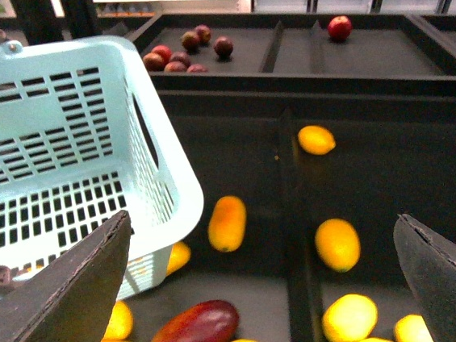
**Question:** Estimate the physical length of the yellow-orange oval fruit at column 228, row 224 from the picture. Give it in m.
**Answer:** 0.094

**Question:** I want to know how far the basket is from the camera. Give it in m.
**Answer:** 0.477

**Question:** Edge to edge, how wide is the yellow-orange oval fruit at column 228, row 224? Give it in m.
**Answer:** 0.061

